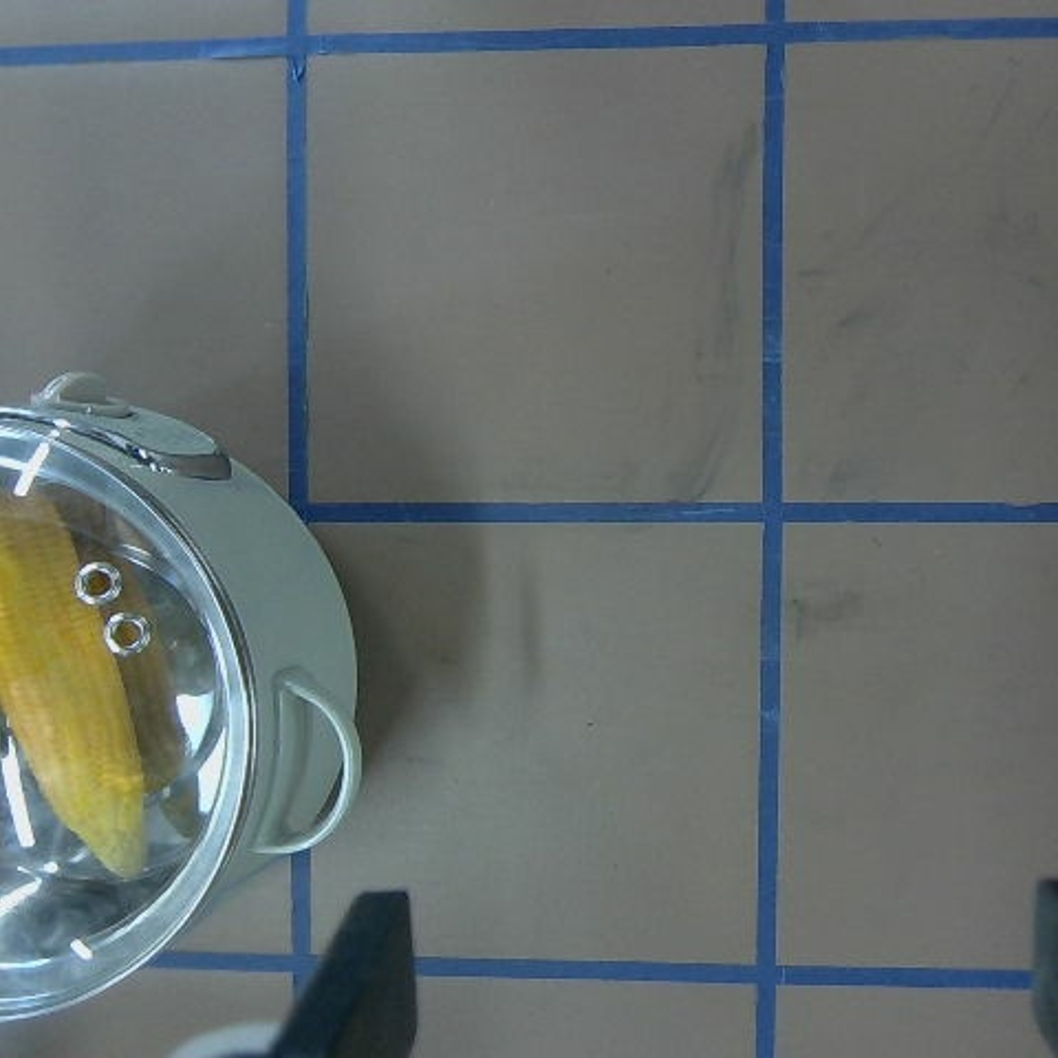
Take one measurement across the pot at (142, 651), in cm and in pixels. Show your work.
Real size ≈ 22.6 cm
Edges: (144, 411), (144, 962)
Size in pixels = 962 − 411 = 551 px
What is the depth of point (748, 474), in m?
0.52
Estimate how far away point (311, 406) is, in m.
0.53
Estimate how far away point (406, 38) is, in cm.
51.4
